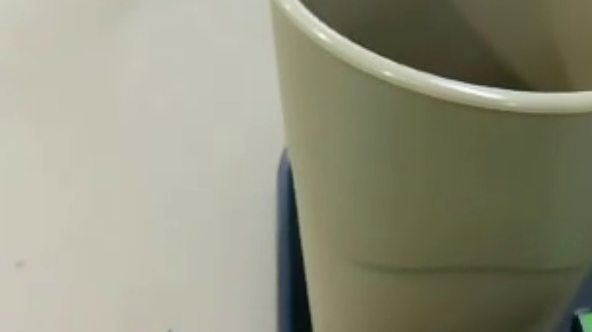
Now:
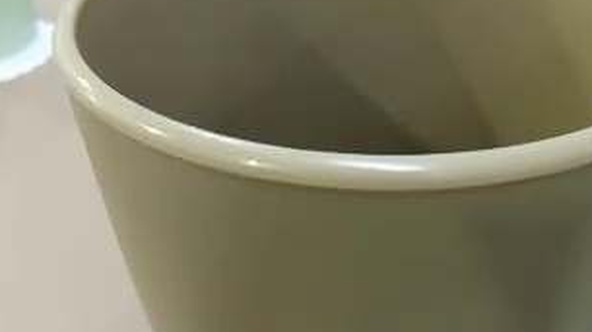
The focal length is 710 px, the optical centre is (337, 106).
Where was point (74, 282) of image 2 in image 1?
[194, 133]
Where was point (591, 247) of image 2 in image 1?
out of view
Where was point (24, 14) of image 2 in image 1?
out of view
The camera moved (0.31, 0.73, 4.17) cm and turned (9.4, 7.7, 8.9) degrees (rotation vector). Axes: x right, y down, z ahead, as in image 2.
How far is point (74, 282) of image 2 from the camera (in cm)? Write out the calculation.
Same point in image 1: (194, 133)
Lens distortion: too large to triangulate
Depth by eye ~ 26.3 cm
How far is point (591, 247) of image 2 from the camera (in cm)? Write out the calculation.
Same point in image 1: out of view, so can't triangulate
Depth by eye ~ 6.6 cm
